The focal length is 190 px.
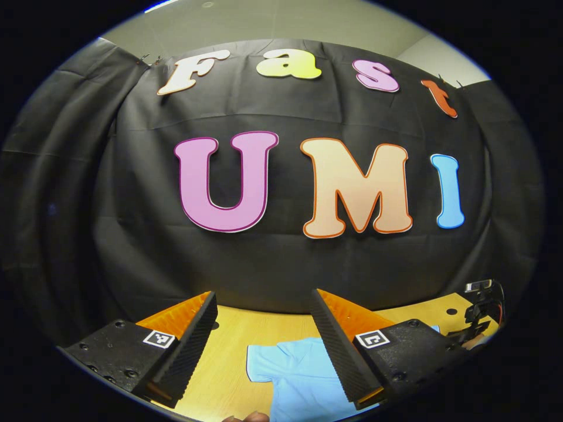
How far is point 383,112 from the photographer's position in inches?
18.90

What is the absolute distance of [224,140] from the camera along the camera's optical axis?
48.3 cm

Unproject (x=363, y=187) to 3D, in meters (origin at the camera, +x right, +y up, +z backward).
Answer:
(0.220, 0.070, -0.461)

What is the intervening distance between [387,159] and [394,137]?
0.105 metres

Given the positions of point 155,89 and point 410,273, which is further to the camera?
point 155,89

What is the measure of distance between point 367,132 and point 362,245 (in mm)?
375

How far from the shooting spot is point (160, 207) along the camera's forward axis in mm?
481

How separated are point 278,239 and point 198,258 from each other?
0.808 ft

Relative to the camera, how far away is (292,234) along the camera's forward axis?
47.3 cm

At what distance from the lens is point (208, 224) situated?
1.562 feet

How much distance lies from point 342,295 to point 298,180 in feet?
1.333

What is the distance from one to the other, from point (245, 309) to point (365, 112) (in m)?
0.827

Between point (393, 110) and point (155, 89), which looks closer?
point (393, 110)

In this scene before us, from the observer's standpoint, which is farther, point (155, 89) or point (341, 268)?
point (155, 89)

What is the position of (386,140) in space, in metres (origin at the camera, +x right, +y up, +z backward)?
(0.325, 0.241, -0.470)

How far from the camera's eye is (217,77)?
0.519 metres

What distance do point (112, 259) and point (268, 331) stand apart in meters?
0.639

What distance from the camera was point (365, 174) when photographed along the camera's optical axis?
0.465m

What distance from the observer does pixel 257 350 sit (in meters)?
0.334

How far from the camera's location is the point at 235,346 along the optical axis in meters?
0.343

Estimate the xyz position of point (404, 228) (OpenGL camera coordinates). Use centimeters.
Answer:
(35.8, -5.4, -45.8)
